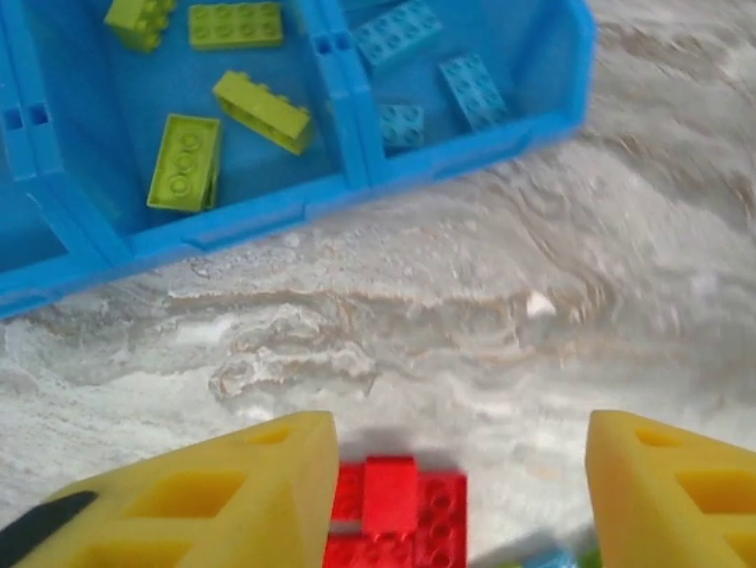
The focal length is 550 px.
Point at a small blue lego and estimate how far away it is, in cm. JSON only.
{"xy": [469, 81], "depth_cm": 40.2}
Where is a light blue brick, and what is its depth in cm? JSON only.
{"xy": [405, 31], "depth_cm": 40.6}
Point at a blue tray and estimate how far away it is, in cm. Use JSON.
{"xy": [88, 102], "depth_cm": 32.0}
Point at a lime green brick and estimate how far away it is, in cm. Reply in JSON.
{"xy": [144, 3], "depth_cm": 36.7}
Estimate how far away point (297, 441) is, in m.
0.077
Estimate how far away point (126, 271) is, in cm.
32.4
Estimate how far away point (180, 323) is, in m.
0.354
